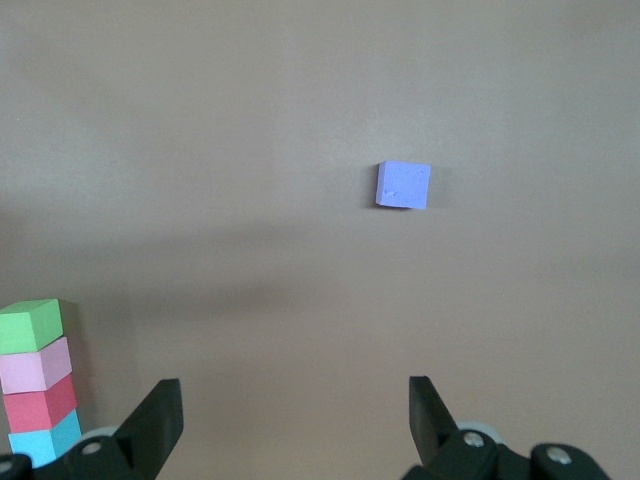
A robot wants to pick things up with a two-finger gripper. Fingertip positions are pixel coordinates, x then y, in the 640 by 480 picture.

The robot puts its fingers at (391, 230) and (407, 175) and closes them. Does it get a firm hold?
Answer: No

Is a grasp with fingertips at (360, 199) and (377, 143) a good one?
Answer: No

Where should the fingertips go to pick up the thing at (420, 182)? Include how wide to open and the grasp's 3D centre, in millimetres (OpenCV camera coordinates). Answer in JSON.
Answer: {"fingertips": [[372, 182], [429, 187]], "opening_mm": 81, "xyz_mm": [109, -79, 539]}

